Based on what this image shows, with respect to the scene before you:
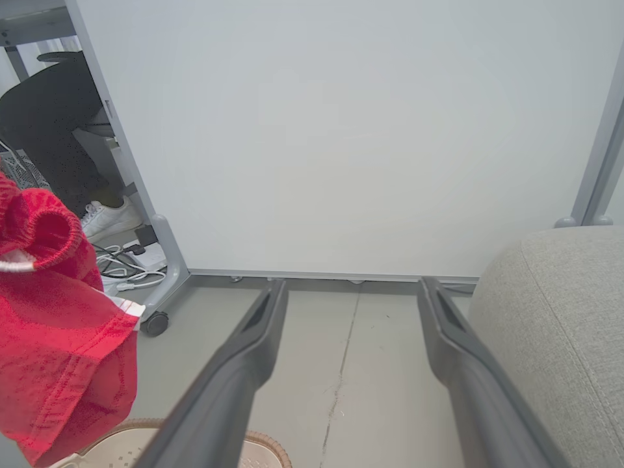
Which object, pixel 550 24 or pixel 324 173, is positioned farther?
pixel 324 173

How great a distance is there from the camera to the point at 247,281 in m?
0.96

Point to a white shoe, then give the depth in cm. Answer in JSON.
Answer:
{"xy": [108, 218], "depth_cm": 136.9}

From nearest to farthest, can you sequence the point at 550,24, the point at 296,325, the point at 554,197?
the point at 550,24 < the point at 554,197 < the point at 296,325

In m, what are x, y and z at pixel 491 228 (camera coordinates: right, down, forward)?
(0.393, -0.012, 0.674)

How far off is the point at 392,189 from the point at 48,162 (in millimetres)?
1149

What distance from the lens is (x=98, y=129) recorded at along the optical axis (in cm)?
126.0

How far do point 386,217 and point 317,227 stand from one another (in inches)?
6.40

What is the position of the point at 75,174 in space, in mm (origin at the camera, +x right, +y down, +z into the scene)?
(-852, -215, 1240)

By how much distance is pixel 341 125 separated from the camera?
63.1cm

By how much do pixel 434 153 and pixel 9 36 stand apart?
4.038 feet

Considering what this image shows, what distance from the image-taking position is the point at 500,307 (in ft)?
1.17

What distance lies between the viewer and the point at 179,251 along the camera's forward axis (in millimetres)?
891

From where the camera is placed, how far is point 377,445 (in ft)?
1.66

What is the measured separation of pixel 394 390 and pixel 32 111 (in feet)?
4.38

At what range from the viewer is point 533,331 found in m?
0.29

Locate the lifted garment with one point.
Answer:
(17, 331)

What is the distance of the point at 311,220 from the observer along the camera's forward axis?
0.76m
